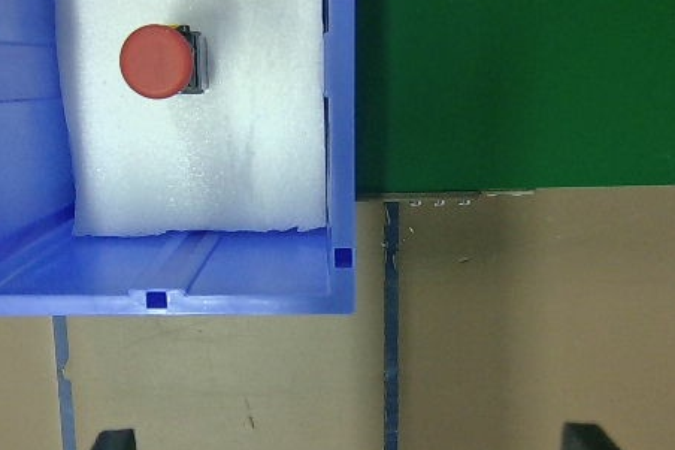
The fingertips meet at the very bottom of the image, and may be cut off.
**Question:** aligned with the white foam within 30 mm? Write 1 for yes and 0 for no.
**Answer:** 0

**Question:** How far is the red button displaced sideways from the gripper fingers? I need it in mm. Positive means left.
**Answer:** 82

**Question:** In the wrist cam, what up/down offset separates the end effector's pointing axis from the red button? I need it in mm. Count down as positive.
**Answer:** -107

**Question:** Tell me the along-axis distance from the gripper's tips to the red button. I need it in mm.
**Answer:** 210

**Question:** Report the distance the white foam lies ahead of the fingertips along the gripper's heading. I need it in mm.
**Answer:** 291

